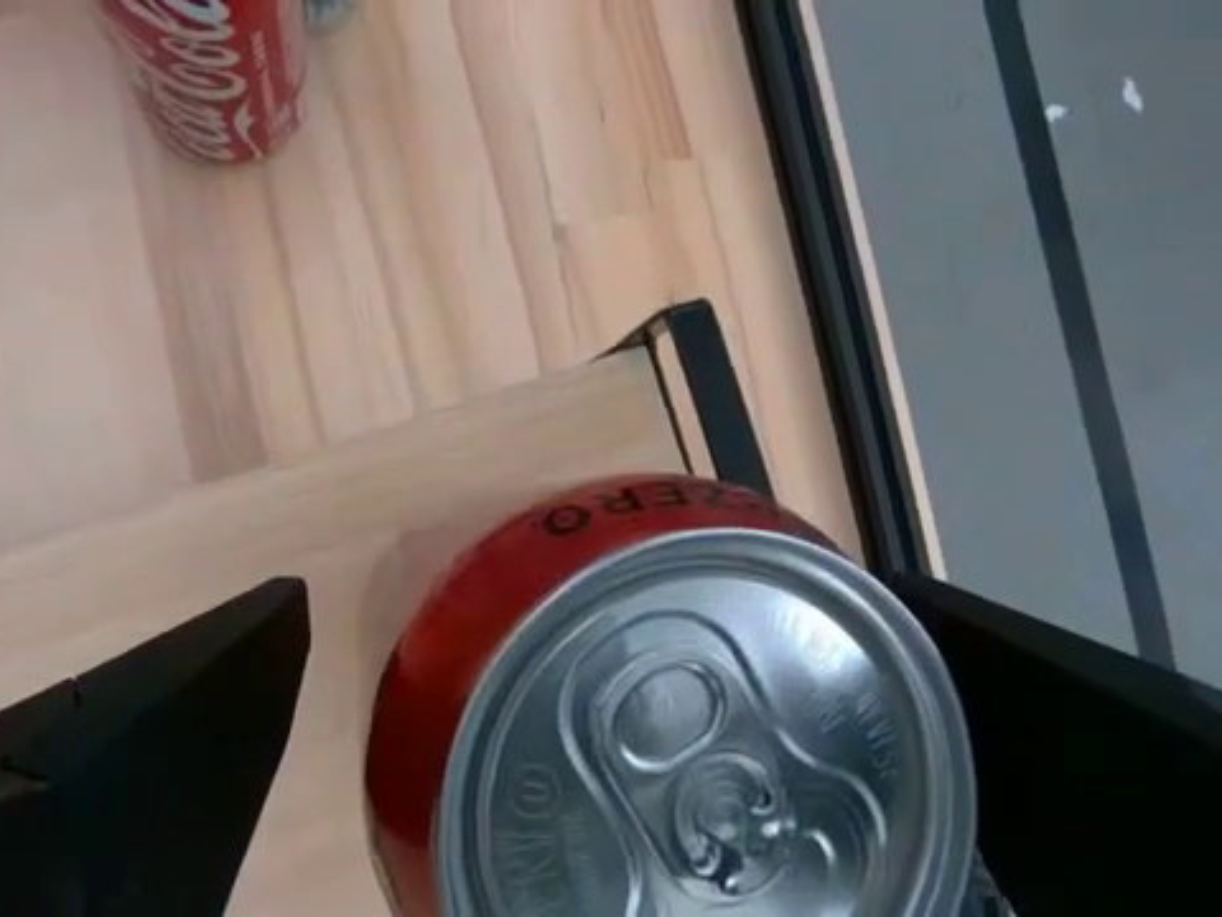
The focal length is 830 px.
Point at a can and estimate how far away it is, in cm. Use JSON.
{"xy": [668, 747], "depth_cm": 8.0}
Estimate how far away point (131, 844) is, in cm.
6.9
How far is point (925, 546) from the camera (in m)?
0.37
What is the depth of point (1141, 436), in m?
1.44
